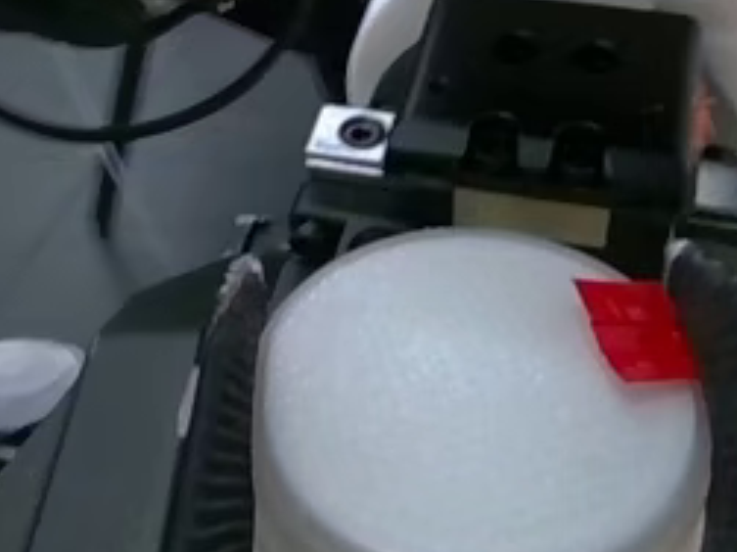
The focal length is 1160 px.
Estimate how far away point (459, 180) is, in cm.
13.1
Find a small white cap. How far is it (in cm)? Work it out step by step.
Position in the image: (480, 509)
Edges: (256, 472), (706, 472)
Apparent span = 706 - 256 = 450 px
Actual span ≈ 3.5 cm
Distance from the camera = focal length · actual span / apparent span = 1160 · 3.5 / 450 = 9.0 cm
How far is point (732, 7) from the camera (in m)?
0.140
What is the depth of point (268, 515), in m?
0.091
